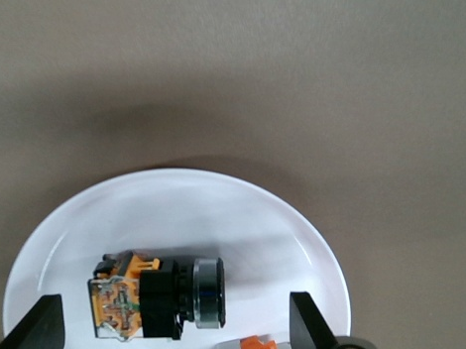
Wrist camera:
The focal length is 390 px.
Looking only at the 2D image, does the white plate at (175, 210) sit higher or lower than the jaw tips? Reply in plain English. The white plate at (175, 210) is higher in the 2D image.
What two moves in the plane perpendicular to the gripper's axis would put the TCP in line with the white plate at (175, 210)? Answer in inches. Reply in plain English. Move the gripper 0.1in to the left and 1.1in up.
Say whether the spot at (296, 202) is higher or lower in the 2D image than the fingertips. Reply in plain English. In the 2D image, the spot at (296, 202) appears higher than the fingertips.
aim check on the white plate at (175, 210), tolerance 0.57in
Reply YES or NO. NO.
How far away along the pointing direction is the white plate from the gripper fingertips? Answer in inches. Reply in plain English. The white plate is 1.7in ahead.
